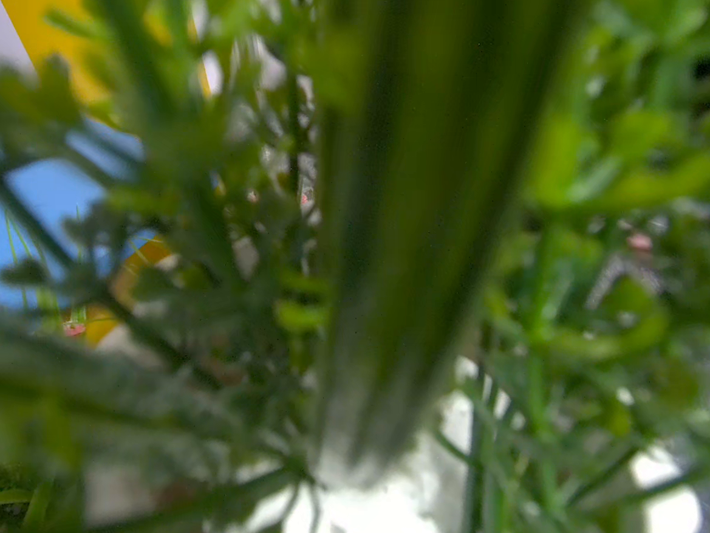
[request] What distance is the spot at (x=446, y=15) from the camera at? In m, please. No need to be exact. Number only.
[reply] 0.04
[request] Tell me how far into the scene the spot at (x=528, y=16) sits, measured from the camera. In m, please. No need to be exact. Number only.
[reply] 0.04
[request] what is distance of the spot at (x=112, y=484) to the camera
In m, please. No need to be exact. Number only.
[reply] 0.08
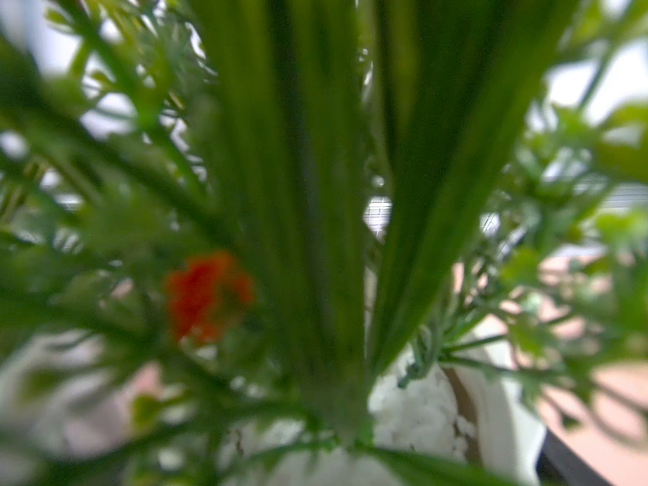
[request] What distance is the spot at (x=483, y=385) from the camera at? In m, please. No need to be exact. Number only.
[reply] 0.14
[request] Tell me how far into the scene the spot at (x=136, y=436) sits, measured from the camera. In m, please. No need to be exact. Number only.
[reply] 0.07
[request] what is distance of the spot at (x=117, y=460) to the camera
In m, please. No need to be exact. Number only.
[reply] 0.07
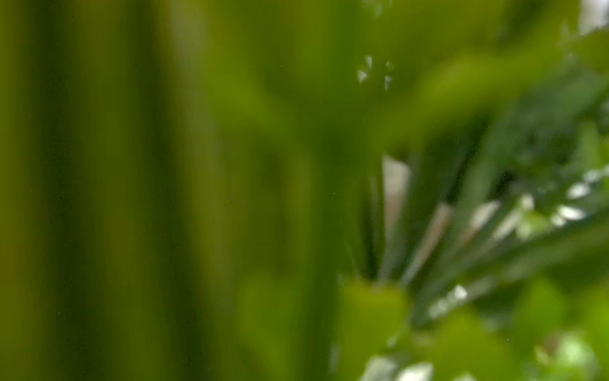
[request] What distance is the spot at (x=6, y=202) from the camera at? In m, please. No need to be exact. Number only.
[reply] 0.04
[request] Tell me how far into the scene the spot at (x=24, y=284) sits, measured from the camera. In m, please. No need to be exact. Number only.
[reply] 0.04
[request] what is distance of the spot at (x=51, y=37) to the camera
In m, please. No need to be exact. Number only.
[reply] 0.04
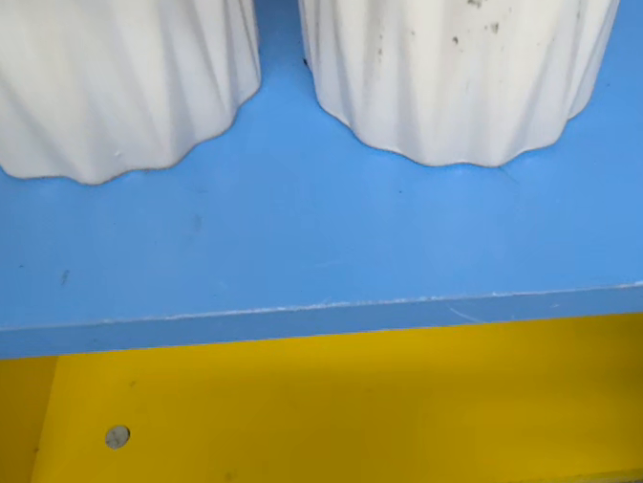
[request] What distance is the spot at (x=319, y=176) from the camera at? In m, please. No need to be exact. Number only.
[reply] 0.19
[request] Tell me how far into the scene the spot at (x=460, y=14) sits, measured from the camera. In m, please. No need to be exact. Number only.
[reply] 0.15
[request] what is distance of the spot at (x=477, y=432) to the camera
In m, please. No need to be exact. Number only.
[reply] 0.27
